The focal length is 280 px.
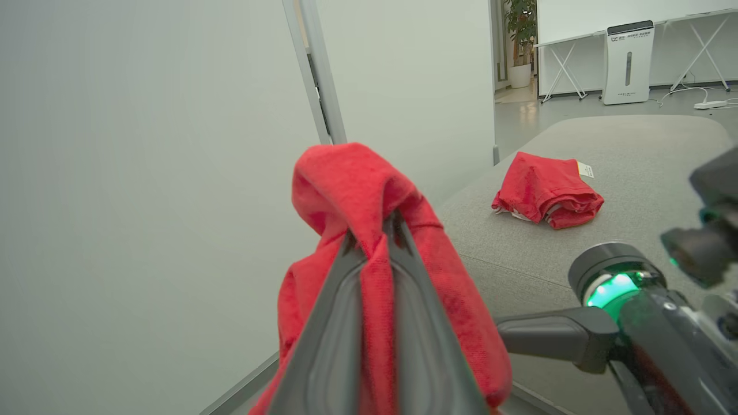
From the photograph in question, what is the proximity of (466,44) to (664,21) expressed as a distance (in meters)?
2.165

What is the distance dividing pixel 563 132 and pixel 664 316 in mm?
927

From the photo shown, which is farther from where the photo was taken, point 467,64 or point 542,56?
point 542,56

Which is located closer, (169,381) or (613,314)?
(613,314)

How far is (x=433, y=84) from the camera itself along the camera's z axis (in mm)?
931

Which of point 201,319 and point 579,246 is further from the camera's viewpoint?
point 201,319

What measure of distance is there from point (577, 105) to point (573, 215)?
2.933m

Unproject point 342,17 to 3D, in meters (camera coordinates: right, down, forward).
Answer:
(-0.063, -0.427, 0.657)

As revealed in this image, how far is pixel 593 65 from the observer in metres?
2.600

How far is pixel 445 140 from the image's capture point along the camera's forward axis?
3.382 feet

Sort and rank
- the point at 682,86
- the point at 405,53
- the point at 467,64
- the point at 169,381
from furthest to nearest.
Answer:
the point at 682,86 → the point at 467,64 → the point at 405,53 → the point at 169,381

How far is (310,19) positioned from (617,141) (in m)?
0.781

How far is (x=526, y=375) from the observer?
42.8 centimetres

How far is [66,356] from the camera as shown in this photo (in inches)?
15.84

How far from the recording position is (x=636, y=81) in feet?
6.793

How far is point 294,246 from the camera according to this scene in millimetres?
668

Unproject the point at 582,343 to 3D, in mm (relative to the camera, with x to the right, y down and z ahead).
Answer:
(92, 62, 119)

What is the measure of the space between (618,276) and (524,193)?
0.359 meters

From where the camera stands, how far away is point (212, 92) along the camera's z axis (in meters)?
0.504

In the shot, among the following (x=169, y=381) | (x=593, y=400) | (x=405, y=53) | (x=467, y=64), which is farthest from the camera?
(x=467, y=64)

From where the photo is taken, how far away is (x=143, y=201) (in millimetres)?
455

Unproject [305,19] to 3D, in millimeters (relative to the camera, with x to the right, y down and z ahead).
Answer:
(-134, -385, 596)

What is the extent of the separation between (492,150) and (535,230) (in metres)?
0.940
